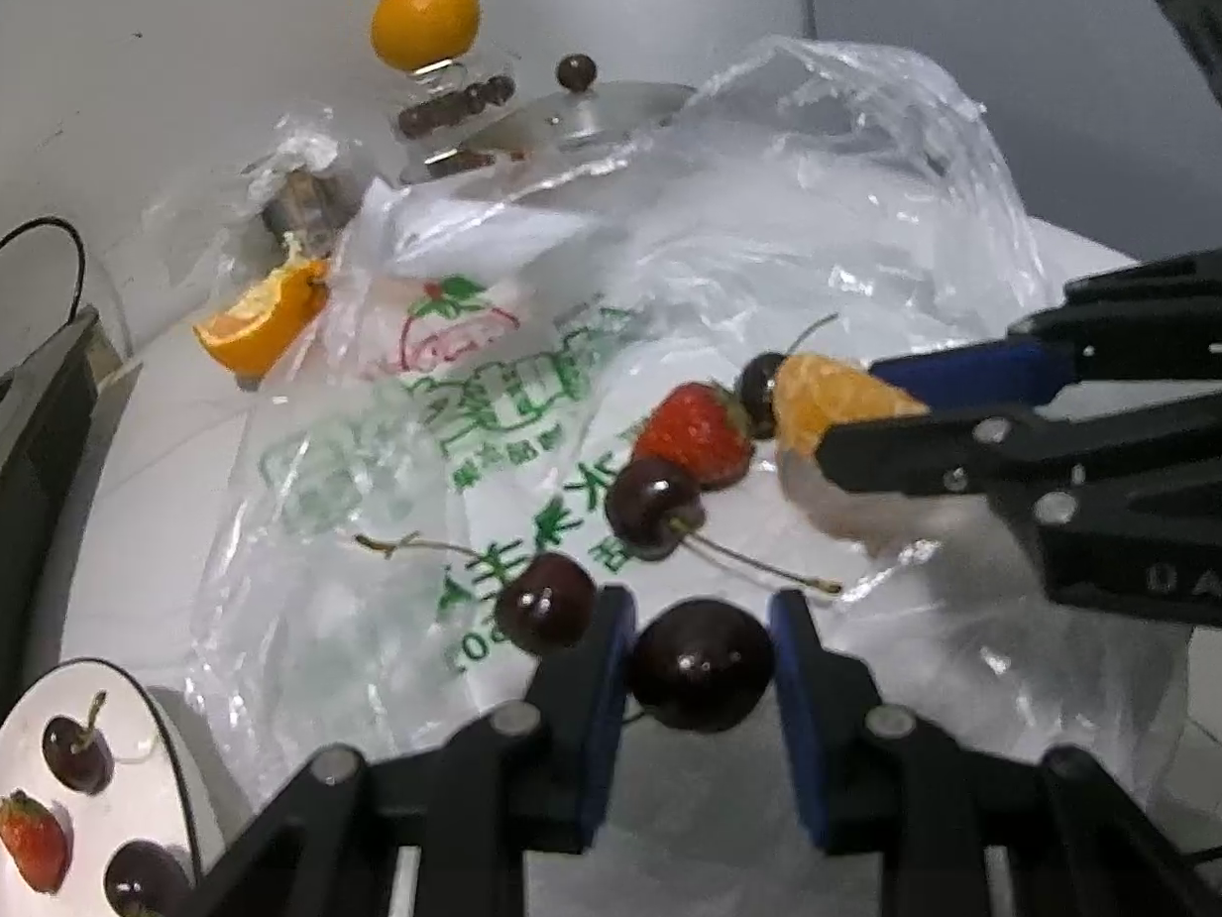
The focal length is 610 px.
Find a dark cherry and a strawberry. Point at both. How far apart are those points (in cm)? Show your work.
Dark cherry: at (700, 664), depth ≈ 10.2 cm
Strawberry: at (693, 433), depth ≈ 18.0 cm
Offset in the image plane ≈ 4.3 cm
Depth offset = 18.0 − 10.2 = 7.8 cm
Straight-line distance = √(offset in the image plane² + depth offset²) = √(4.3² + 7.8²) = 8.9 cm
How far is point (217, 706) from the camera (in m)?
0.122
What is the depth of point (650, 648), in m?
0.107
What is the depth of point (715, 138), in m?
0.206
